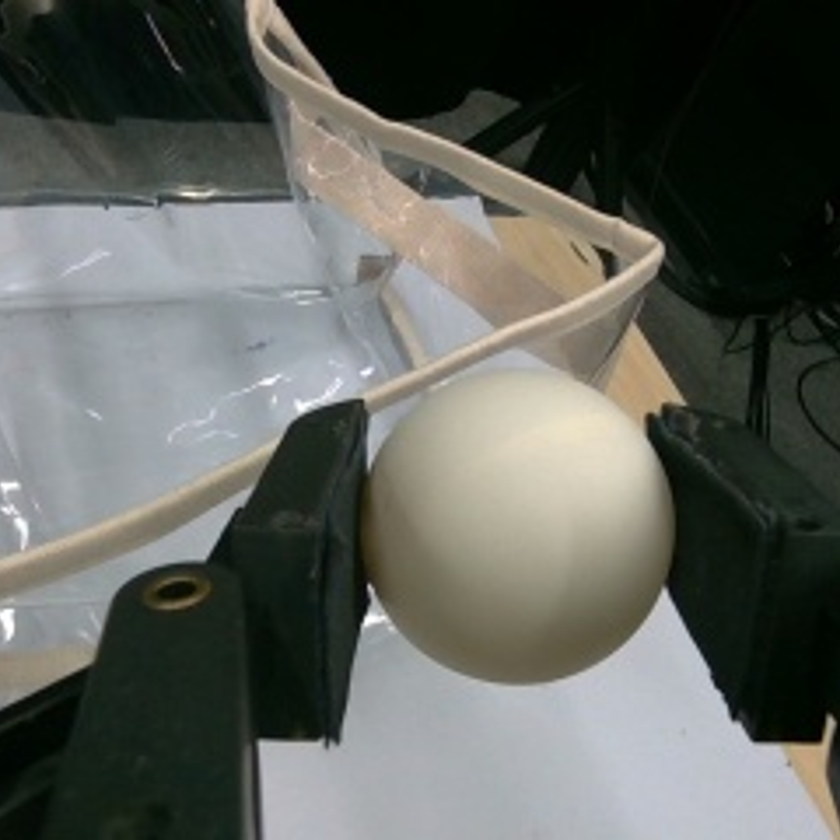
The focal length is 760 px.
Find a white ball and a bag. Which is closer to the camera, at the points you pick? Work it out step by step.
White ball: pixel (516, 498), depth ≈ 8.3 cm
Bag: pixel (36, 320), depth ≈ 37.4 cm
Depths: 8.3 < 37.4
Answer: white ball
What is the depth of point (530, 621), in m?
0.083
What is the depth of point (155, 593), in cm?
6.9
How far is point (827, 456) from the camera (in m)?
1.442
